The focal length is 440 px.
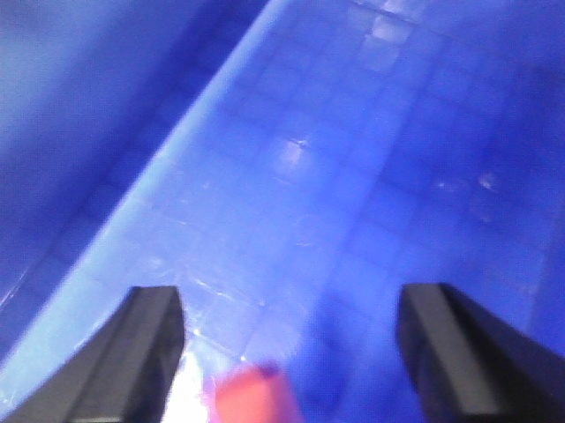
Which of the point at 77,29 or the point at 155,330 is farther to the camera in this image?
the point at 77,29

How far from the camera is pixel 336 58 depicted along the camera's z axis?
388 millimetres

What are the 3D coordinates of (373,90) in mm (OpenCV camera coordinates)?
(78, -91, 374)

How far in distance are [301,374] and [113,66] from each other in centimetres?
24.3

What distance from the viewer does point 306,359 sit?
11.28 inches

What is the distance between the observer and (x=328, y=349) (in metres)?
0.29

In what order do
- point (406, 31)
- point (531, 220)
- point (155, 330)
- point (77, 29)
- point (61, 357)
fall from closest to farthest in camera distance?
point (155, 330) < point (77, 29) < point (61, 357) < point (531, 220) < point (406, 31)

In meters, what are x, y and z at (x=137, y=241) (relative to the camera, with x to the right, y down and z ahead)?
(-0.106, 0.033, 0.321)

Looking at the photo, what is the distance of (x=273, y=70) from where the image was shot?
0.38m

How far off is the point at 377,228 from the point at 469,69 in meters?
0.17

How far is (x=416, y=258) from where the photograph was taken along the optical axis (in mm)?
313

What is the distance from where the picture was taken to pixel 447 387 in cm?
8.1

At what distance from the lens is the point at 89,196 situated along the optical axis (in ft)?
1.09

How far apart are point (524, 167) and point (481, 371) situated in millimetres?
308

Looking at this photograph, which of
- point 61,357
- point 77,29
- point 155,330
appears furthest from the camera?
point 61,357

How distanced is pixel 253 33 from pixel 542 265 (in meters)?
0.30

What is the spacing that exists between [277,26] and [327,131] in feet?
0.39

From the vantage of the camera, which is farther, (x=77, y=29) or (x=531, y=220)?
(x=531, y=220)

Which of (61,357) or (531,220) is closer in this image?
(61,357)

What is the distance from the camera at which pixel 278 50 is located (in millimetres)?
391

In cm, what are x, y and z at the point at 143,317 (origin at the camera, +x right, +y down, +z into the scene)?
(-3.1, 2.7, 9.9)

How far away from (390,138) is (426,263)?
105 mm

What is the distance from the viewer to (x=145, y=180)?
339 mm
